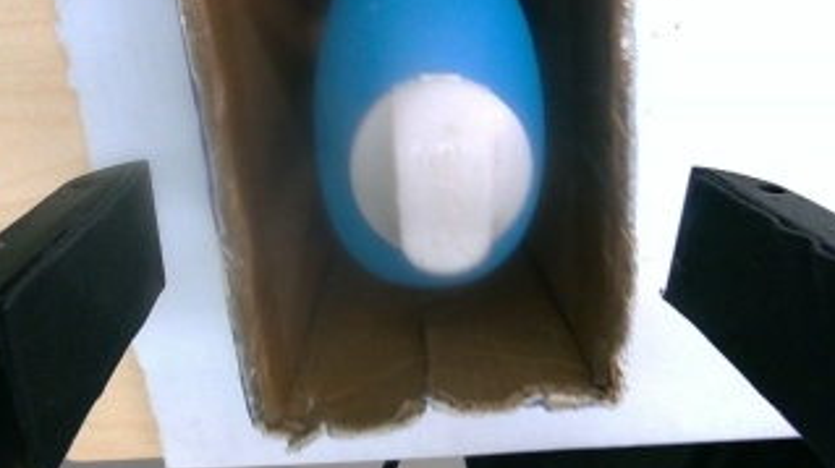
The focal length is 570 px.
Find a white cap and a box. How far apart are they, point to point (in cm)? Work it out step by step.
White cap: at (441, 150), depth ≈ 12.1 cm
Box: at (365, 351), depth ≈ 17.3 cm
Offset in the image plane ≈ 6.2 cm
Depth offset = 17.3 - 12.1 = 5.2 cm
Total distance = sqrt(offset in the image plane^2 + depth offset^2) = sqrt(6.2^2 + 5.2^2) = 8.1 cm
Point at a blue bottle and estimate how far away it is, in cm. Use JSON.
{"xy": [430, 90], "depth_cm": 12.4}
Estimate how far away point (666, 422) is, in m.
0.317
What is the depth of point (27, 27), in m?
0.315
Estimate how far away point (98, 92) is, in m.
0.313
